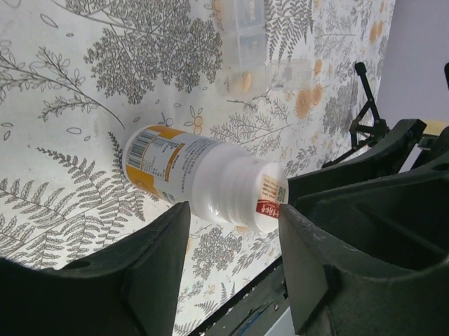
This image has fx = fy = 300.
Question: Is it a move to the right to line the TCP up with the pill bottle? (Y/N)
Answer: N

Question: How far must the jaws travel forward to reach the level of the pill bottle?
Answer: 2.8 centimetres

